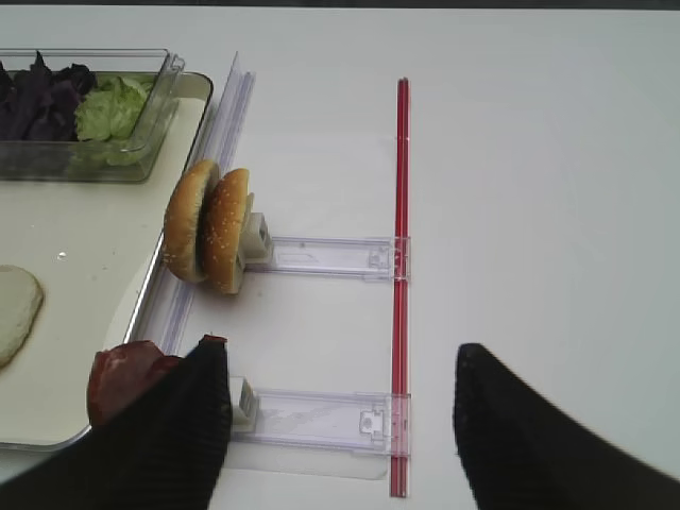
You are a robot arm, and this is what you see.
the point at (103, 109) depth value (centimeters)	48.0
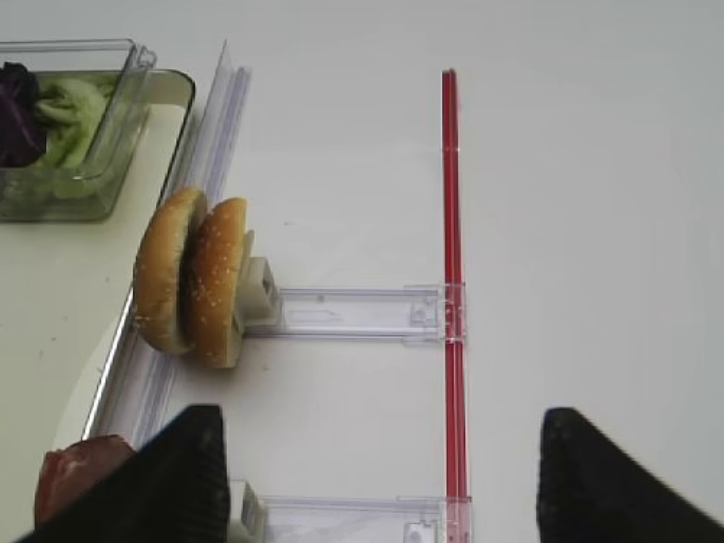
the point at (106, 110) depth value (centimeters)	47.9
